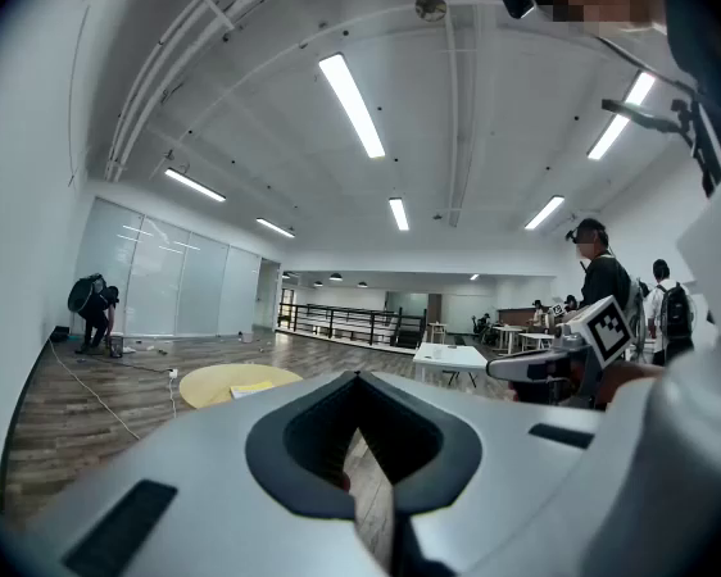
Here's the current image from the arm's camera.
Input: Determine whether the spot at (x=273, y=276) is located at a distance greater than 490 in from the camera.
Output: no
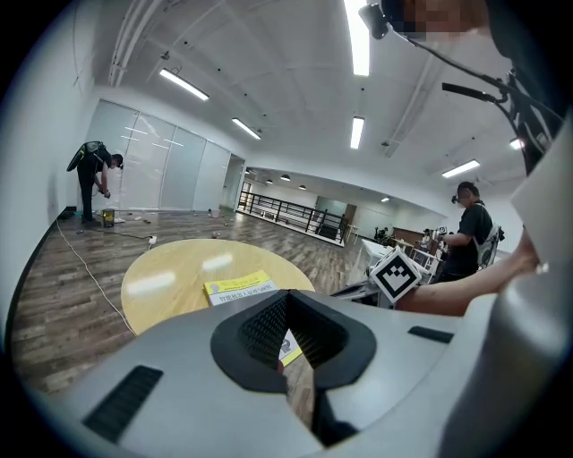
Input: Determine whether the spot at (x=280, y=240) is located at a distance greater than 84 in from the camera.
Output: yes
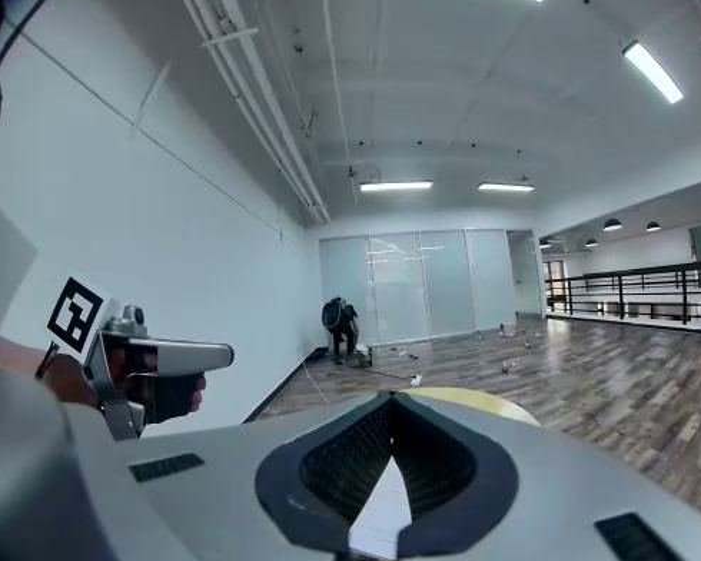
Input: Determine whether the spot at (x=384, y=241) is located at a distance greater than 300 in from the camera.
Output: no
